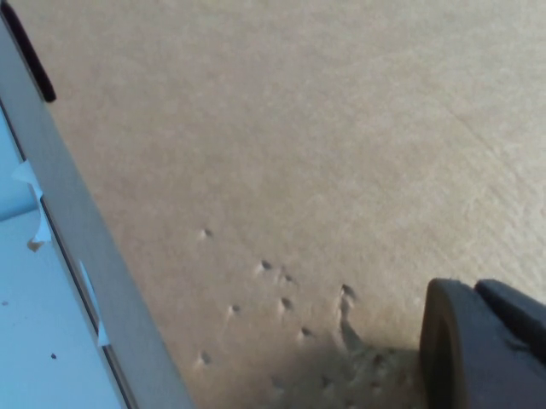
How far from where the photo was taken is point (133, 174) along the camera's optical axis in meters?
0.133

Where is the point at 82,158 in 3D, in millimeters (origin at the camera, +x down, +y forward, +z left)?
(-13, 133, 48)

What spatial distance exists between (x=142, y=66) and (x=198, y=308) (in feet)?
0.259

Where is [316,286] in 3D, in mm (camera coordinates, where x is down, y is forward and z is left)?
(18, 122, -11)

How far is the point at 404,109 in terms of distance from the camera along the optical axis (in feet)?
0.536

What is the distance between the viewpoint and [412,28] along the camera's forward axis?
0.190m

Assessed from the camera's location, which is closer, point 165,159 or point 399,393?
point 399,393

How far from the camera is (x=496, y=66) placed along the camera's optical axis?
185 mm

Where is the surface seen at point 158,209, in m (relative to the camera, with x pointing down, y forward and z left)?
(0.000, 0.128, 0.027)

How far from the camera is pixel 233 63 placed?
0.163 meters

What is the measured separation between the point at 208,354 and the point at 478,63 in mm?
140

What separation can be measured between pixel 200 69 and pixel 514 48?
0.117 meters

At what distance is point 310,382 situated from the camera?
0.358 feet

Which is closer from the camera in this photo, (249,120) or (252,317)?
(252,317)

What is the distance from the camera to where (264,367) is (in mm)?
110

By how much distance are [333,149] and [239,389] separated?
0.239 feet

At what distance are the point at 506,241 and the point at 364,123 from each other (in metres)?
0.052

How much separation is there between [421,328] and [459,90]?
0.302 ft

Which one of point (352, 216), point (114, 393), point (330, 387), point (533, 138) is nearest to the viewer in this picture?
point (330, 387)

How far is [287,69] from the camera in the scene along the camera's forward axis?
0.165m

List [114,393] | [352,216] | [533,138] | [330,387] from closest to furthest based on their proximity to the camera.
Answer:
[330,387]
[352,216]
[533,138]
[114,393]

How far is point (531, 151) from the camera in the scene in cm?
16.3

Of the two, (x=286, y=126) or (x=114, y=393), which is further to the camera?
(x=114, y=393)
